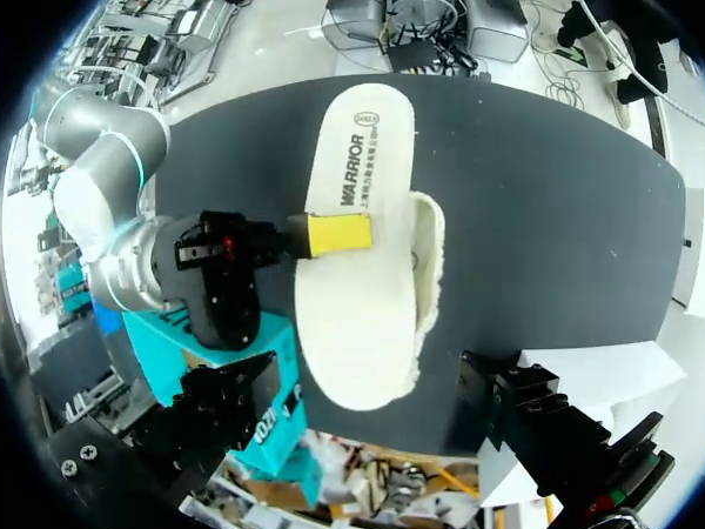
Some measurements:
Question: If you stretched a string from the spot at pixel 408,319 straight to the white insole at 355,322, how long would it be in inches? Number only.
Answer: 1.4

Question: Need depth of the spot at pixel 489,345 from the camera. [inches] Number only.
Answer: 12.3

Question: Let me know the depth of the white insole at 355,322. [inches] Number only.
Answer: 6.5

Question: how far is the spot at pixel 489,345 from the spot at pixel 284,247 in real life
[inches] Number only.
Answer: 12.6

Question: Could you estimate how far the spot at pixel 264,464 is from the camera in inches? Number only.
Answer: 13.7

